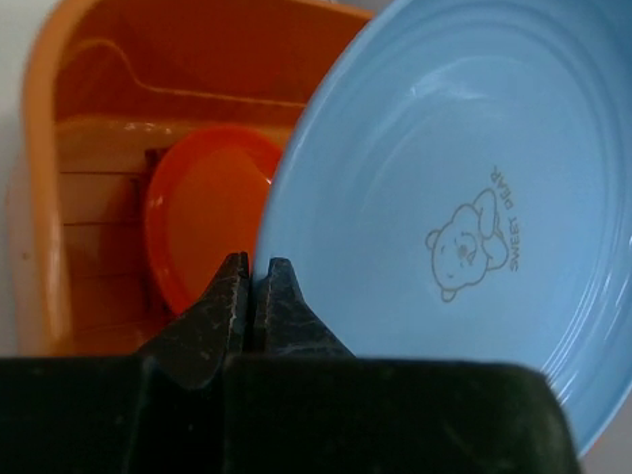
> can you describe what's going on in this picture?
a dark gripper is holding a light blue plate by its rim, with a little bear drawn on it. behind it there's an orange bin or basket with a round orange-red plate-like thing inside. the edges of the view show a pale surface.
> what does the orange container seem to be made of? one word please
plastic
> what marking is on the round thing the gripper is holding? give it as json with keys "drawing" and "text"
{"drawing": "bear", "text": "sweet pear"}
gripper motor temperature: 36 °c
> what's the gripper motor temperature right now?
36 °c
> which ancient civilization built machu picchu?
the inca
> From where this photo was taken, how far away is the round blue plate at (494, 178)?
~195 mm.
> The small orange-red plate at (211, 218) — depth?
~327 mm.
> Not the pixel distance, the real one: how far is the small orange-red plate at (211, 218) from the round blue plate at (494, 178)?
~185 mm.
